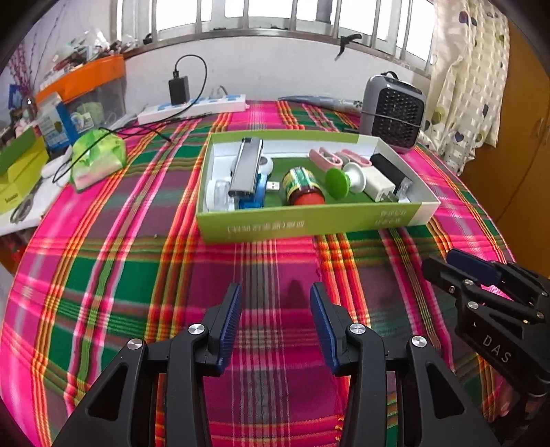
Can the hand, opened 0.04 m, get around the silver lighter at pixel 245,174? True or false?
true
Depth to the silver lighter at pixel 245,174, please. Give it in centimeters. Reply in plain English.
The z-distance from the camera to the silver lighter at pixel 245,174 is 18.0 cm.
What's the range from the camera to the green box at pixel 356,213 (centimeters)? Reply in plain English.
The camera sees the green box at pixel 356,213 at a depth of 16.3 cm.
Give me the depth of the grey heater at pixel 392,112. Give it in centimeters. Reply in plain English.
The range from the camera to the grey heater at pixel 392,112 is 26.0 cm.
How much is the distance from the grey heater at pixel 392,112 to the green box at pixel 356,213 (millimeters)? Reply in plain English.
The real-world distance between the grey heater at pixel 392,112 and the green box at pixel 356,213 is approximately 237 mm.
